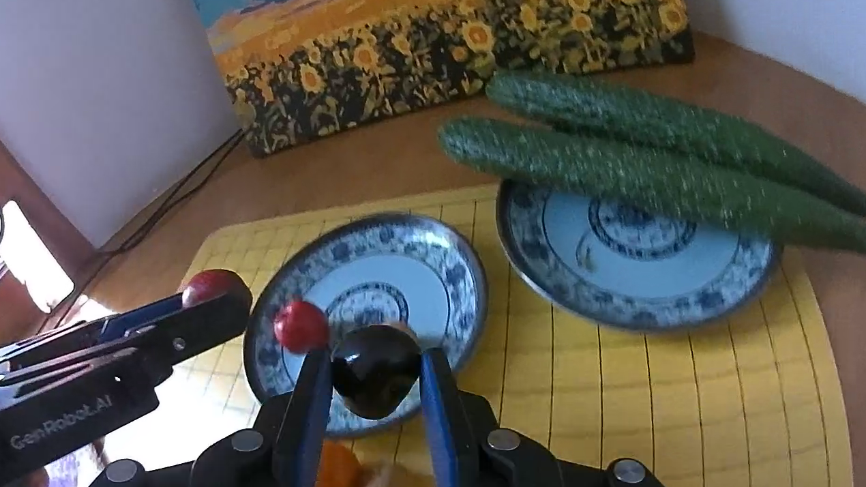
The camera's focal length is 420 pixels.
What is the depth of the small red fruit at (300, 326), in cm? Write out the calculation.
Real size ≈ 3.0 cm
Edge pixels: (274, 334), (326, 319)
Apparent size = √((326 − 274)² + (334 − 319)²) = 54 px
Distance = focal length × real size / apparent size = 420 × 3.0 / 54 = 23.3 cm
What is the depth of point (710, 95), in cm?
25.4
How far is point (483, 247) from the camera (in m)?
0.246
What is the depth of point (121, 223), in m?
0.521
